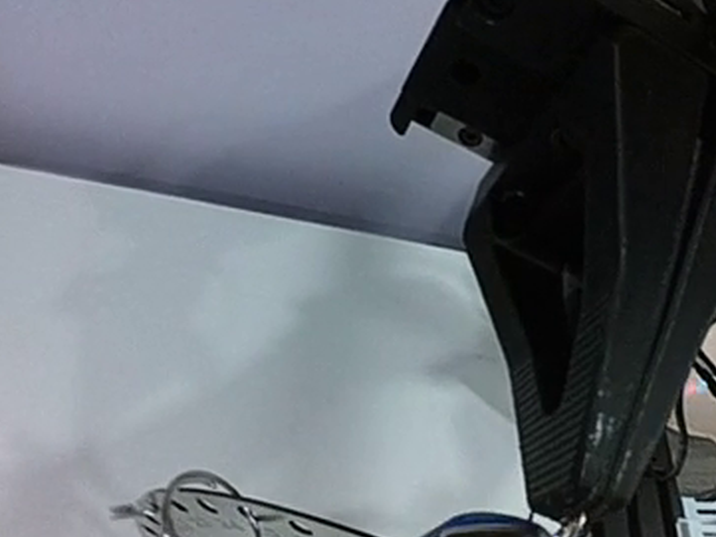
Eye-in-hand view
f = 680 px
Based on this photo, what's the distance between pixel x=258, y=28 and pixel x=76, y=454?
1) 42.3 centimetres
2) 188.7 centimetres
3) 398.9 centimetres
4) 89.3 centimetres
1
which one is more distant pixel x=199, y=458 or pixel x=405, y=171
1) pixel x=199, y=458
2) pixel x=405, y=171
2
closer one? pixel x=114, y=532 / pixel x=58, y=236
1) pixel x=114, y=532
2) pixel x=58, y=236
1
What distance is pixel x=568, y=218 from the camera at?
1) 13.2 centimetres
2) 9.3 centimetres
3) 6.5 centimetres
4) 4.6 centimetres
1
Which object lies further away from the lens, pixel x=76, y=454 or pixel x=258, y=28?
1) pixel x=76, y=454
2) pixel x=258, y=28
2
